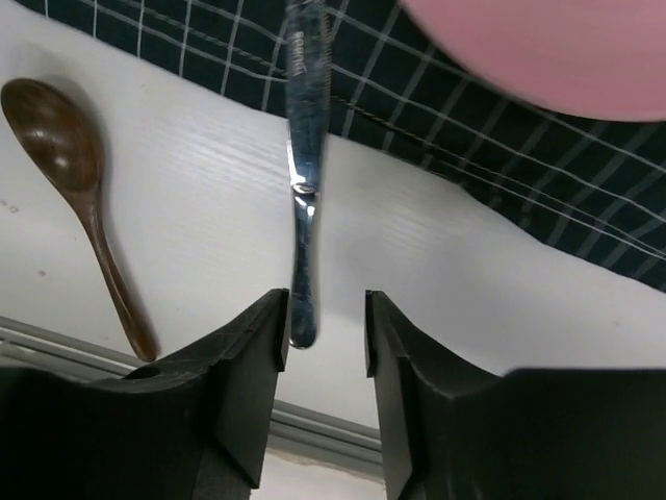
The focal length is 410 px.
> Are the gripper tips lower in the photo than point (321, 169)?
Yes.
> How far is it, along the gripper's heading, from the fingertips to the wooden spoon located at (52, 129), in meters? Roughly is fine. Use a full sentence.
The along-axis distance from the fingertips to the wooden spoon located at (52, 129) works out to 0.06 m.
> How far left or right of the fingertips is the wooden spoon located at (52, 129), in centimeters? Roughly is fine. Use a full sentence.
The lateral offset of the wooden spoon located at (52, 129) from the gripper fingertips is 11 cm left.
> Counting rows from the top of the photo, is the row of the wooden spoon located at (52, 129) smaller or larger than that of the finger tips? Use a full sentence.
The row number is smaller for the wooden spoon located at (52, 129).
